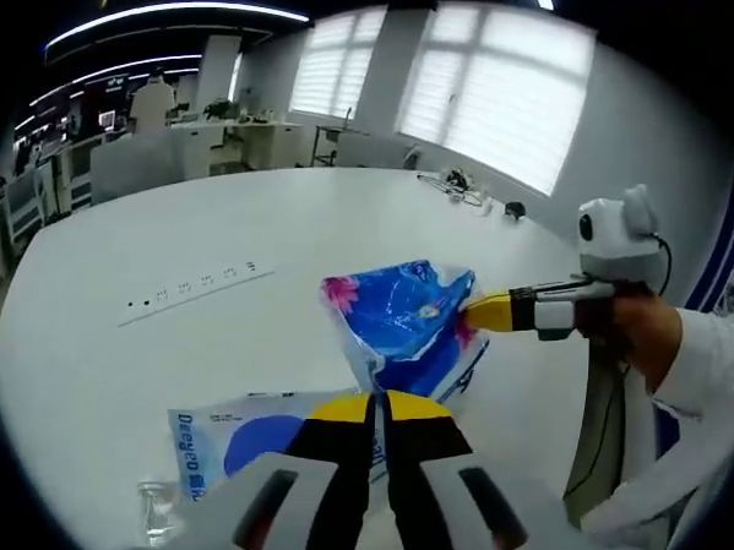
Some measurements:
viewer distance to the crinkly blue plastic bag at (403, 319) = 0.17 meters
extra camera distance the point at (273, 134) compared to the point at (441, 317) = 2.50 meters
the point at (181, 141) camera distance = 1.90 meters
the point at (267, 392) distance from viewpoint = 0.25 meters
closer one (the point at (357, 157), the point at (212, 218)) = the point at (212, 218)
